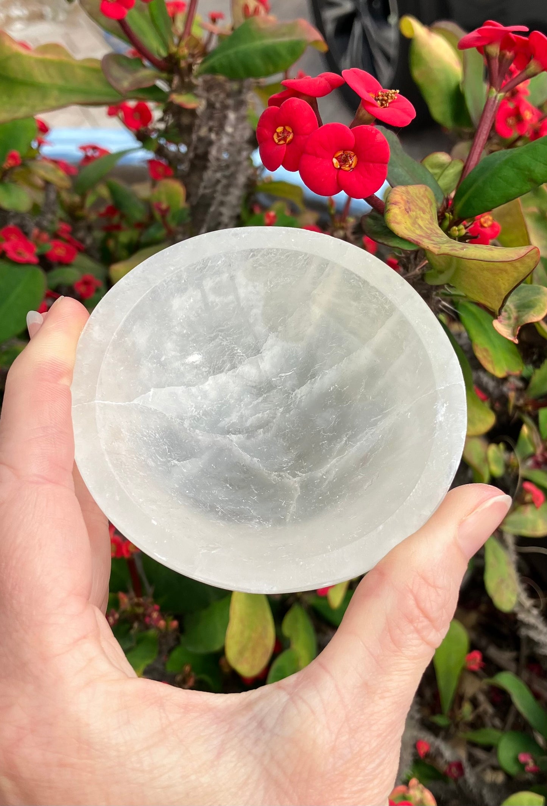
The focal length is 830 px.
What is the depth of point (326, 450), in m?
0.247
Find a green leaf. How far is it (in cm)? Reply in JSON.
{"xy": [456, 255], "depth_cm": 20.1}
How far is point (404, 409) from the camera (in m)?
0.228
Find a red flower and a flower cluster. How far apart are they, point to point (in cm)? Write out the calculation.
Red flower: at (345, 160), depth ≈ 21.5 cm
Flower cluster: at (332, 141), depth ≈ 21.1 cm
Difference in the image plane ≈ 0.5 cm
Depth difference = 21.5 - 21.1 = 0.4 cm
Total distance = √(difference in the image plane² + depth difference²) = √(0.5² + 0.4²) = 0.6 cm
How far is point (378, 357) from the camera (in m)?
0.238
